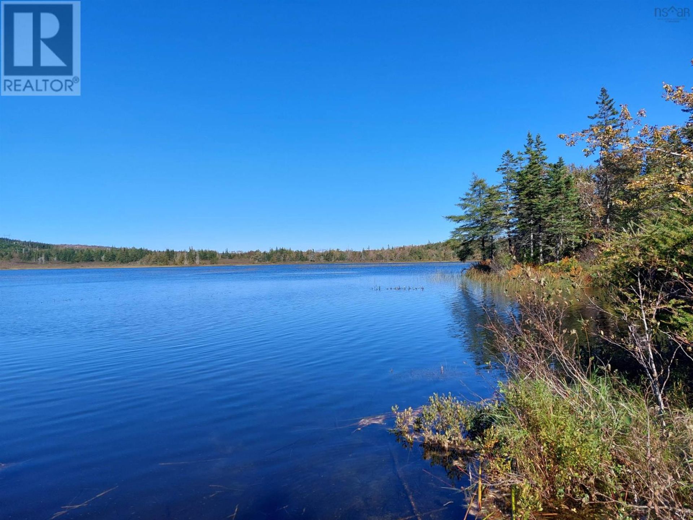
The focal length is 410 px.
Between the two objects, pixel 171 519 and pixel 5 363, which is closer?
pixel 171 519

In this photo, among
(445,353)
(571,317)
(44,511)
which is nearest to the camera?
(44,511)

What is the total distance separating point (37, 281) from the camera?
231ft

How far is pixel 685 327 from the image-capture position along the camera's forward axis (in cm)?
687

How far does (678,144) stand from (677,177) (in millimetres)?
4903

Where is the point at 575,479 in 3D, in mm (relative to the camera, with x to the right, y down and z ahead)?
(2693, 2574, 4805)

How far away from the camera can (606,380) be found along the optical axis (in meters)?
7.62

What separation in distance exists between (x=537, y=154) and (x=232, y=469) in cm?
4838

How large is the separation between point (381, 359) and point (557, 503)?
8794mm

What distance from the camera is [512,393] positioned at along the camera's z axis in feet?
20.2

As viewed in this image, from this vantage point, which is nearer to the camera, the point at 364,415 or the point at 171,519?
the point at 171,519

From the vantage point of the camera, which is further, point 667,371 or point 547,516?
point 667,371

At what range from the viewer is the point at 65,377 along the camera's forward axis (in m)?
12.3

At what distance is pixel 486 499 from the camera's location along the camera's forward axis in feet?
17.3

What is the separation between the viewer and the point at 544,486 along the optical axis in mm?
4914

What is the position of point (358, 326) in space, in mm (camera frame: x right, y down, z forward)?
(603, 3207, 19781)

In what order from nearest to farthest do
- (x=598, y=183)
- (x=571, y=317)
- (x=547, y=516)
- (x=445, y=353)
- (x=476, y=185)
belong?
1. (x=547, y=516)
2. (x=445, y=353)
3. (x=571, y=317)
4. (x=598, y=183)
5. (x=476, y=185)

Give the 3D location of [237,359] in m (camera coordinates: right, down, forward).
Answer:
(-3.72, 3.40, 13.92)

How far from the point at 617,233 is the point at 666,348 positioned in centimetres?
262

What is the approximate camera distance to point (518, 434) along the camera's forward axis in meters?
5.44

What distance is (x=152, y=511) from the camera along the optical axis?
5625mm

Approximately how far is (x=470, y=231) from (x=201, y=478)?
170 feet

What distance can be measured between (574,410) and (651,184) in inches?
354
